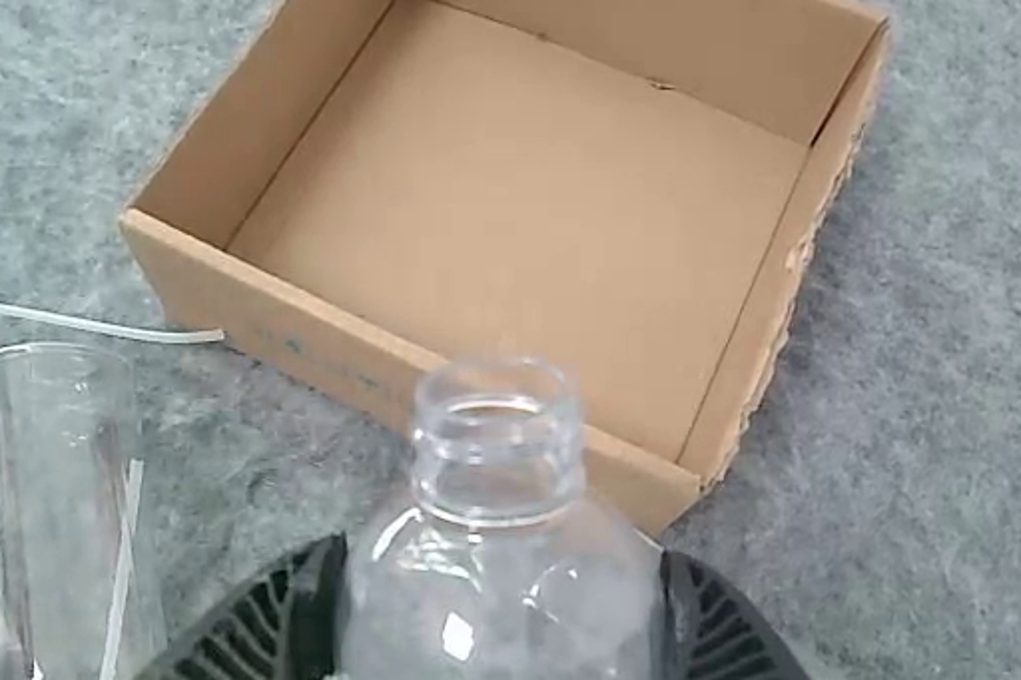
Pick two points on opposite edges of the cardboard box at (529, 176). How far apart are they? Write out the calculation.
Physical size ≈ 16.4 cm
Endpoints: (243, 61), (798, 284)
Apparent size = √((798 - 243)² + (284 - 61)²) = 598 px
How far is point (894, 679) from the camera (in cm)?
23.7
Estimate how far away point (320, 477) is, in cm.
25.8
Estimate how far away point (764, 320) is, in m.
0.241
